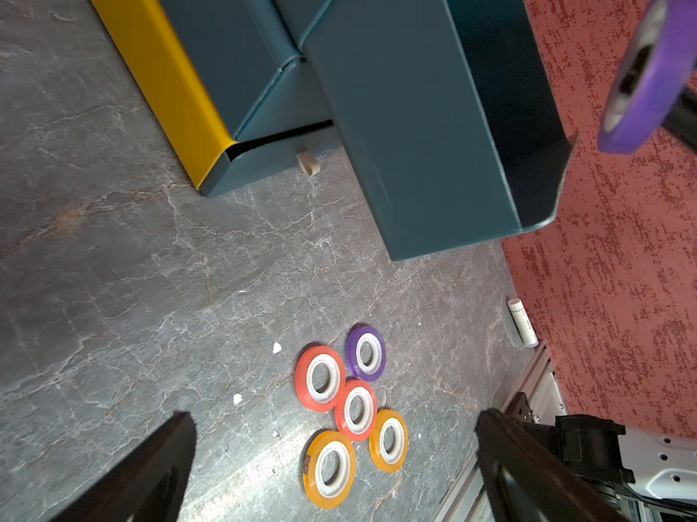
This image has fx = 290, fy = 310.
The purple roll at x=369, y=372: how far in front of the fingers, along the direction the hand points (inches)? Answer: 6.6in.
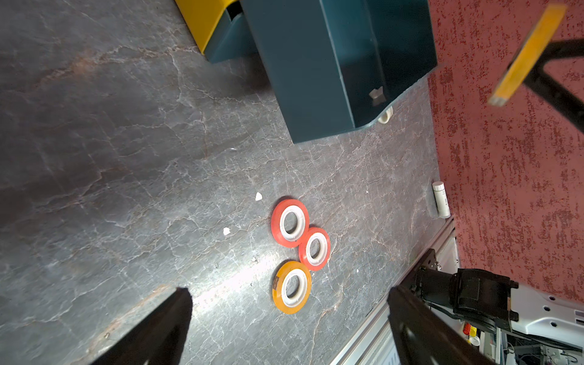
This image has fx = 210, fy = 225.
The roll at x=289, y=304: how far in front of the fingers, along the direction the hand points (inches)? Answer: 3.6in.
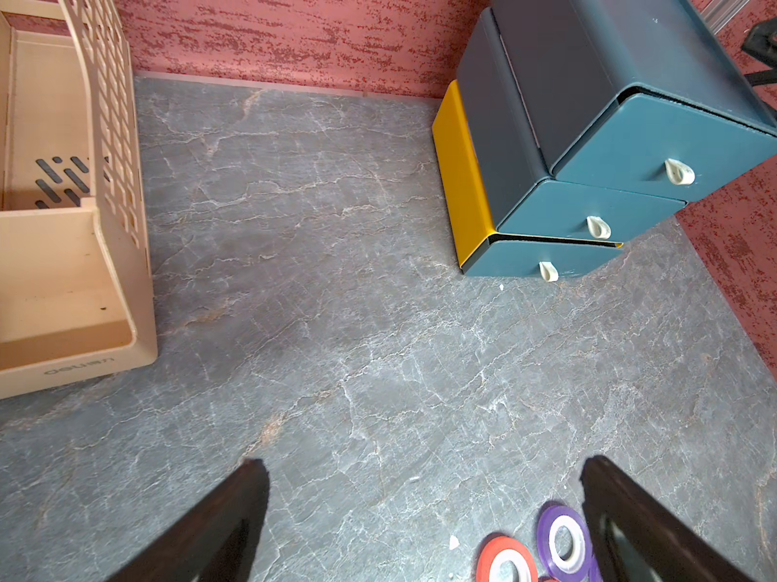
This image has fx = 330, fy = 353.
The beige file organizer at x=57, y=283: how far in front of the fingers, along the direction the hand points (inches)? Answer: 5.3in.
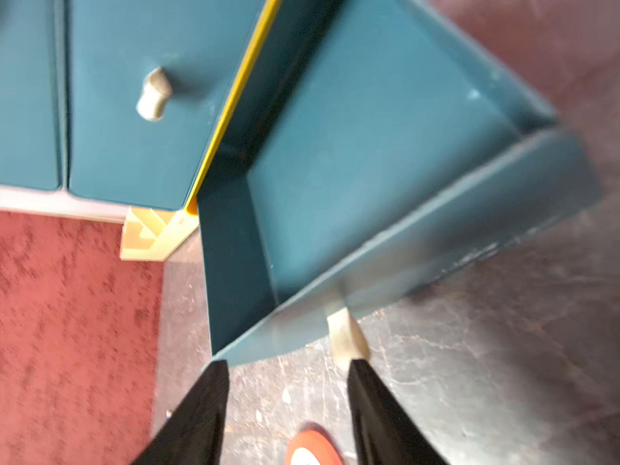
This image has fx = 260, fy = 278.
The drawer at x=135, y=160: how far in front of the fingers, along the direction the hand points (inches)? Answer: 3.9in.
